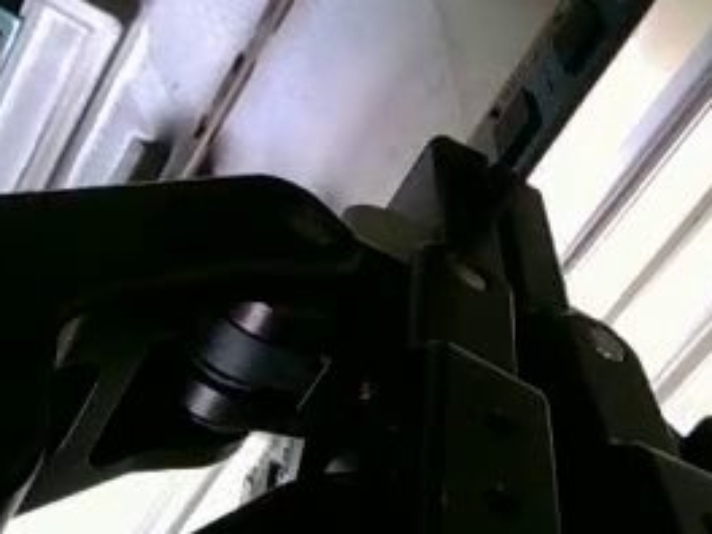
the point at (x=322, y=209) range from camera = 117mm.
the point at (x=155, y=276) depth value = 96mm.
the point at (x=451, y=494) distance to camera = 78mm.
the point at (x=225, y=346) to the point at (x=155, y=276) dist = 14mm.
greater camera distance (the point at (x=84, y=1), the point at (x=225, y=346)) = The point at (x=84, y=1).
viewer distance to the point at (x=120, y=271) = 94mm.
